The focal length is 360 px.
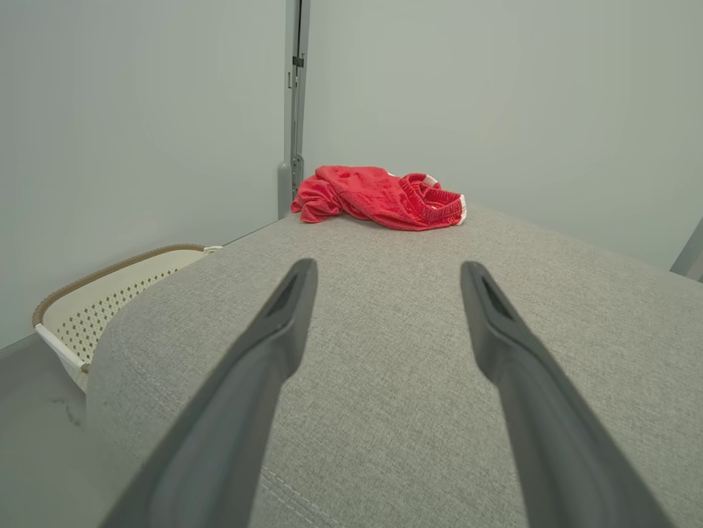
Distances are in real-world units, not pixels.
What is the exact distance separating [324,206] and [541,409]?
39.5 centimetres

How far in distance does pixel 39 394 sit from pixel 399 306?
62.4cm

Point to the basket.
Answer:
[107, 301]

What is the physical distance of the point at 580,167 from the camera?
69.0cm

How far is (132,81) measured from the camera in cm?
57.3

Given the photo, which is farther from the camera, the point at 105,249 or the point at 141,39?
the point at 105,249

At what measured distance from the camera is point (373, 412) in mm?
241

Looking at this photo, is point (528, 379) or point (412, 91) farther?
point (412, 91)

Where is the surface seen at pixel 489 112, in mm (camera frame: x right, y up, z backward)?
(298, 327, -738)

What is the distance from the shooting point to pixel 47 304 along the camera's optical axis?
1.894 feet

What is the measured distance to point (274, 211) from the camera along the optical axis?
993 mm

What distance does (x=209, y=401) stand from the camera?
6.6 centimetres

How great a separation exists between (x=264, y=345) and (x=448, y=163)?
2.742 ft

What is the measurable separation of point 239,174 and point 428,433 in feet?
2.46

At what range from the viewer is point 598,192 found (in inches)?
27.16

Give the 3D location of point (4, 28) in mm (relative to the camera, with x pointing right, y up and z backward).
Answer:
(-423, 286, -424)

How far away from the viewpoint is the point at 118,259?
0.67 metres

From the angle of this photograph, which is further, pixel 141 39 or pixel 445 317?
pixel 141 39

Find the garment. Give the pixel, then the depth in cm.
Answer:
[378, 198], 42.8 cm
